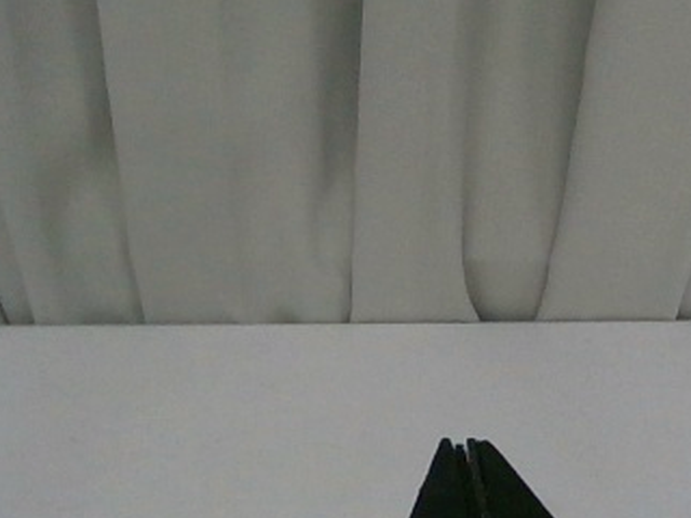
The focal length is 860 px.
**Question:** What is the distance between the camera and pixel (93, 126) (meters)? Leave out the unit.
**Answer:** 0.508

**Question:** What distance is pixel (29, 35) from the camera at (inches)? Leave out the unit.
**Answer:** 18.6

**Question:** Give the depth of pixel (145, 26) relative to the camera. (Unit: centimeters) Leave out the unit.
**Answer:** 45.3

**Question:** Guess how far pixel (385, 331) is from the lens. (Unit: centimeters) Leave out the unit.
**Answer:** 59.2

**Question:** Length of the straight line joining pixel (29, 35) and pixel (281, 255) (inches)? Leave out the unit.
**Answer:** 7.8

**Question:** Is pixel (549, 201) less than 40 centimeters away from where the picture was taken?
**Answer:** No

